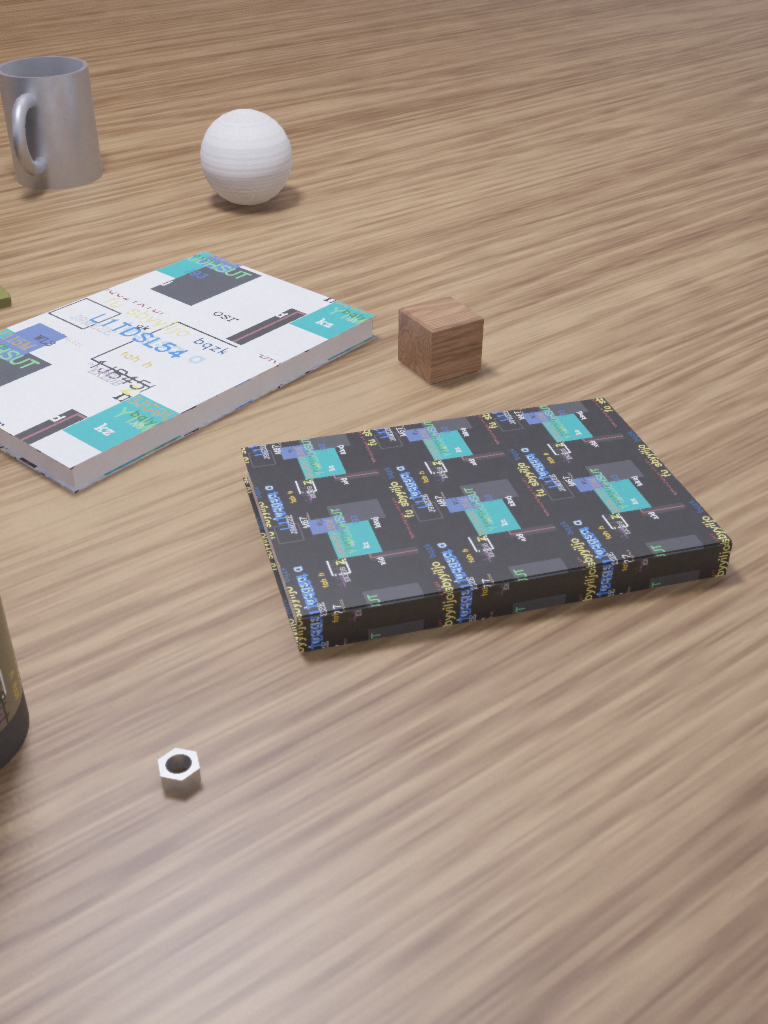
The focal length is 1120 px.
Query: I need to know if the book at [471, 521] is closer than 19 cm to the camera.
(A) No (B) Yes
Result: A
Query: Q: distance between the block at [440, 339] and the spot at [400, 326]?
Result: 3.2 cm.
Query: Say how far the book at [471, 521] is from the ball at [246, 157].
(A) 42.3 cm (B) 27.6 cm (C) 64.9 cm
Result: A
Query: So how far away from us is the ball at [246, 157] in this picture?
(A) 78.3 cm (B) 44.0 cm
Result: A
Query: Of the spot at [221, 61] and the block at [440, 339], which sits deeper in the scene?
(A) the spot at [221, 61] (B) the block at [440, 339]
Result: A
Query: The spot at [321, 72]: less than 170 cm from camera?
(A) No (B) Yes
Result: B
Query: From the camera's viewpoint, is the spot at [400, 326] closer in than the spot at [489, 515]?
(A) No (B) Yes
Result: A
Query: What margin of depth does the spot at [683, 114] have over the spot at [1, 611]?
(A) 66.5 cm (B) 36.5 cm
Result: A
